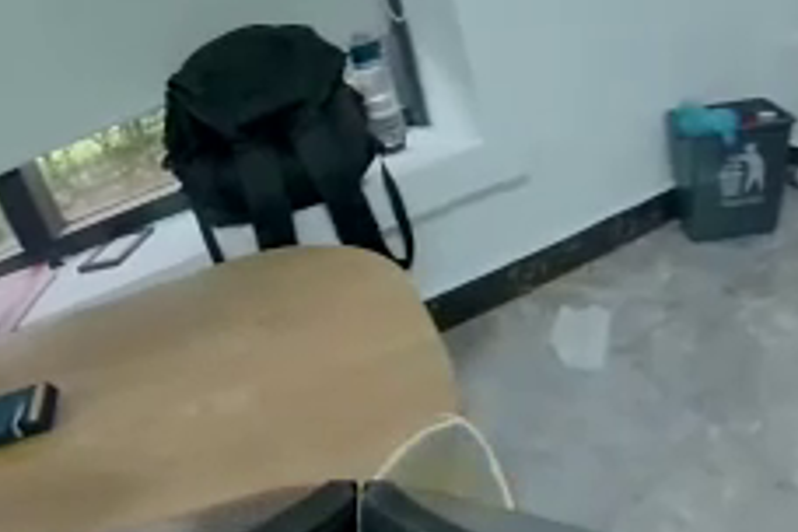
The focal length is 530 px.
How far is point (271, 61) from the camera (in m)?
0.935
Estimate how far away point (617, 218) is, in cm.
118.7
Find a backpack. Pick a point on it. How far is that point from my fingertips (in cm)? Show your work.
Where the fingertips would meet: at (332, 483), depth ≈ 10.7 cm
Backpack: at (267, 138), depth ≈ 91.6 cm
Forward = object depth - fingertip depth = 91.6 - 10.7 = 80.9 cm
Right of the fingertips ≈ -16.4 cm
Down from the fingertips ≈ -22.3 cm
Straight-line distance = √(forward² + right² + down²) = √(80.9² + (-16.4)² + (-22.3)²) = 85.5 cm
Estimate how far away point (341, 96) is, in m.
0.964
